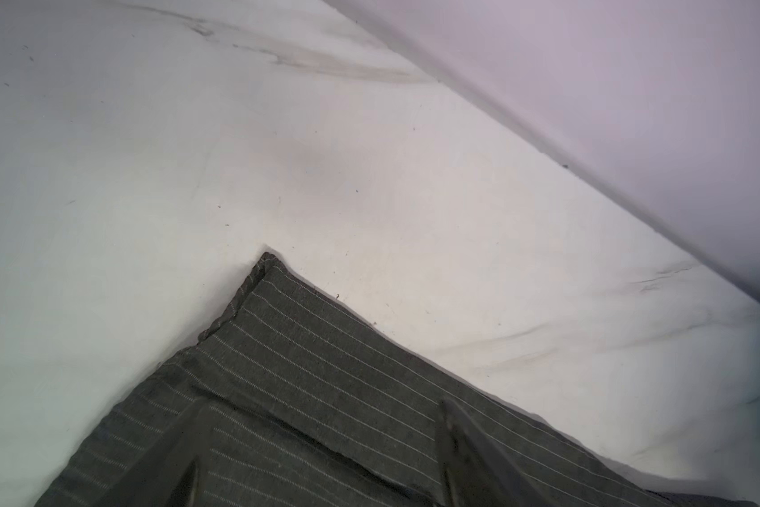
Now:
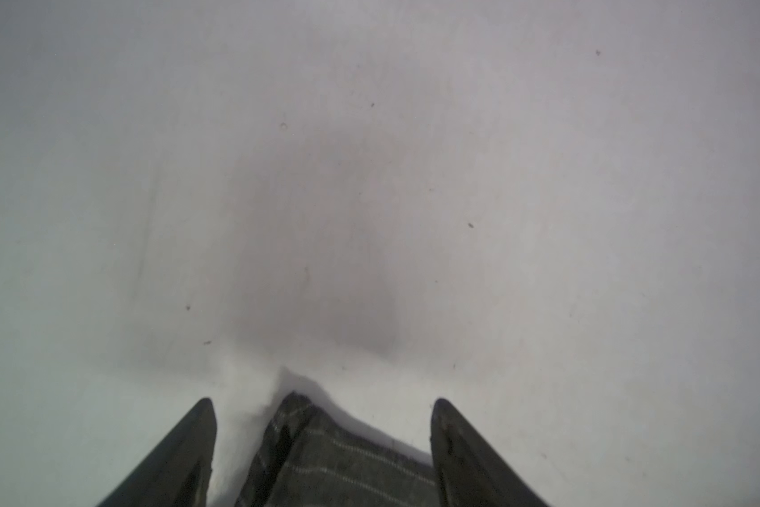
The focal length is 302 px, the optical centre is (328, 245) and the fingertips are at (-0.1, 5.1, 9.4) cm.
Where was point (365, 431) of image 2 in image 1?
[301, 276]
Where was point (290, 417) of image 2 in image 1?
[265, 261]
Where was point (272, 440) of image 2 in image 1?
[255, 273]
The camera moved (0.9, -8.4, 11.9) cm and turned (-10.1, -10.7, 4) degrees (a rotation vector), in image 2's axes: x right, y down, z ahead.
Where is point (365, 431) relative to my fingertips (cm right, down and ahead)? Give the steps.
Match in image 1: (301, 276)
Lens distortion: small
Without the rotation = (301, 276) rotated by (10.1, 10.7, -4) degrees = (358, 222)
Disparity in y = 222 - 431 = -209 px
Pixels from centre = 222 - 245 = -23 px
Depth = (focal length * move down - pixels from centre * move ahead) / disparity = (302 * (-8.4) - (-23) * 11.9) / (-209) = (-2536.8 - (-273.7)) / (-209) = -2263.1 / (-209) = 10.8 cm
Right of the camera: about 1.3 cm
Down from the camera: about 6.2 cm
From the fingertips = (right, down, depth) - fingertips = (1.3, 6.2, 10.8) - (-0.1, 5.1, 9.4) = (1.4, 1.1, 1.4) cm
Between the fingers? maybe
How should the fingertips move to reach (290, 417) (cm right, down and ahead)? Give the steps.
Match in image 1: (265, 261)
Lens distortion: small
Without the rotation = (265, 261) rotated by (10.1, 10.7, -4) degrees = (322, 210)
Disparity in y = 210 - 417 = -207 px
Pixels from centre = 210 - 245 = -35 px
Depth = (focal length * move down - pixels from centre * move ahead) / disparity = (302 * (-8.4) - (-35) * 11.9) / (-207) = (-2536.8 - (-416.5)) / (-207) = -2120.3 / (-207) = 10.2 cm
Right of the camera: about -1.3 cm
Down from the camera: about 5.4 cm
From the fingertips = (right, down, depth) - fingertips = (-1.3, 5.4, 10.2) - (-0.1, 5.1, 9.4) = (-1.2, 0.3, 0.8) cm
Between the fingers? maybe
